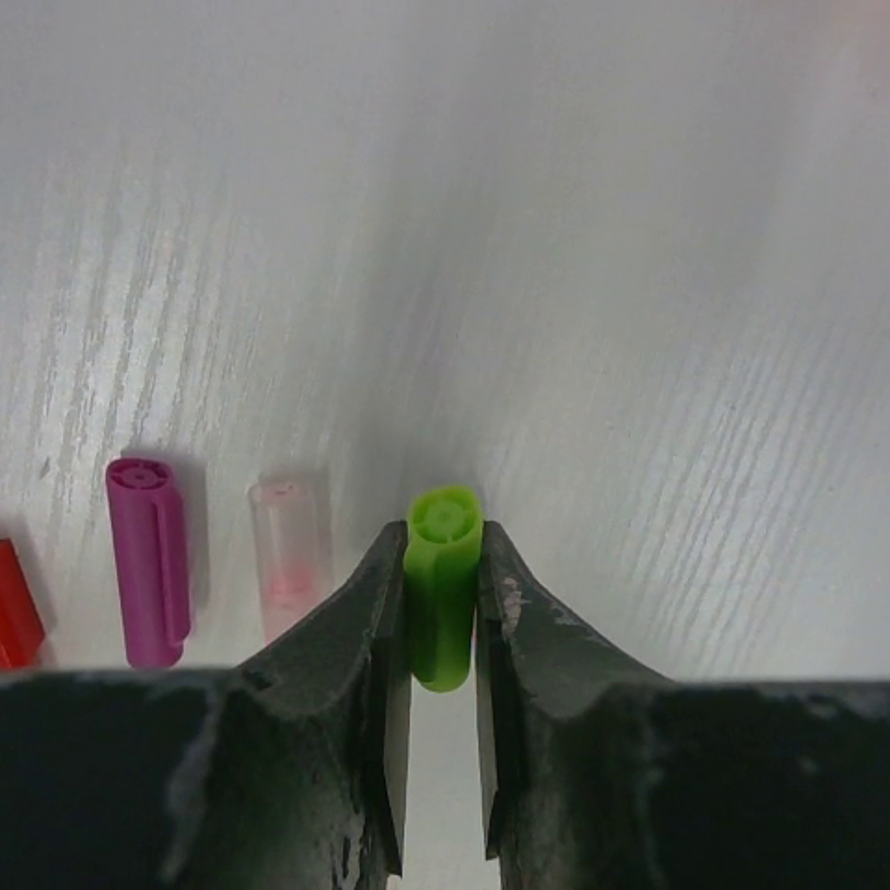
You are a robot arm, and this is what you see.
To avoid crossing, the arm entering from the image's left edge should take which object, the magenta cap @ [151, 559] or the lime cap @ [444, 597]?
[A] the lime cap
[B] the magenta cap
[B] the magenta cap
From the camera's perspective, should a hand pushing the magenta cap @ [151, 559] sideways away from the gripper start on its left or right side?
[A] left
[B] right
[B] right
